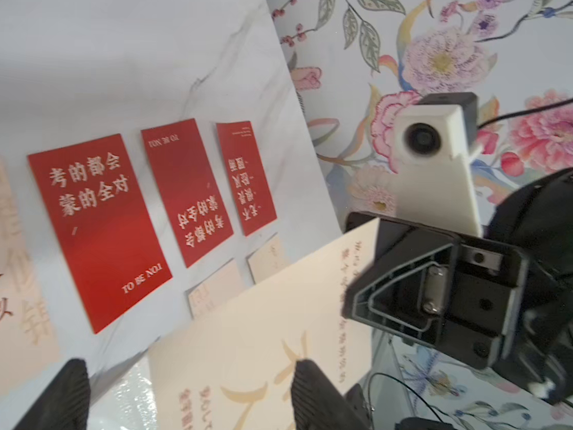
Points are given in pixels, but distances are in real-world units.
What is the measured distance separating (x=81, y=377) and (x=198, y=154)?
0.34 m

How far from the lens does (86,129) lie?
26.9 cm

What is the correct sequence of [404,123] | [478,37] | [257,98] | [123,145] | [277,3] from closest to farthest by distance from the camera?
[404,123]
[123,145]
[257,98]
[478,37]
[277,3]

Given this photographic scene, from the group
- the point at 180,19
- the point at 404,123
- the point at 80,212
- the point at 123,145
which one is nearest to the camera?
the point at 404,123

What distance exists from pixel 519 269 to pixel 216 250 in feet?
0.87

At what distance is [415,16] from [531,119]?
0.23m

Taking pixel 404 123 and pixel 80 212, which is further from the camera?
pixel 80 212

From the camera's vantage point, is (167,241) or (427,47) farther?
(427,47)

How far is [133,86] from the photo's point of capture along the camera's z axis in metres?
0.32

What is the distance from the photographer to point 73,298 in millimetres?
241

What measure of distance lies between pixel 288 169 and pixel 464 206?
1.187 feet

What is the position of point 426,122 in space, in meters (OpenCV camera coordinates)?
(0.078, -0.052, 0.225)

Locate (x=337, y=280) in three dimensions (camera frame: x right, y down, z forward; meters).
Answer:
(0.023, 0.030, 0.188)

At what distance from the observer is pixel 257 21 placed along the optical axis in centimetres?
59.2

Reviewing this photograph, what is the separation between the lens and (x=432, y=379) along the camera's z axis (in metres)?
0.83

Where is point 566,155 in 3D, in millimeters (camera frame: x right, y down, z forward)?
(403, -88, 633)

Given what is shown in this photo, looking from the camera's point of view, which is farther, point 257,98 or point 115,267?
point 257,98

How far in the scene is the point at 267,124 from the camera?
556mm

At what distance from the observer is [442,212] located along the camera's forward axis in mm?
256

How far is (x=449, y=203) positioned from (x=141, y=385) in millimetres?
263

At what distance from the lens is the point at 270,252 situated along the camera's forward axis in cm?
49.4

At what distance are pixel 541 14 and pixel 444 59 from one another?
0.396ft

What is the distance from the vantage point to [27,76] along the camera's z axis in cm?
22.9
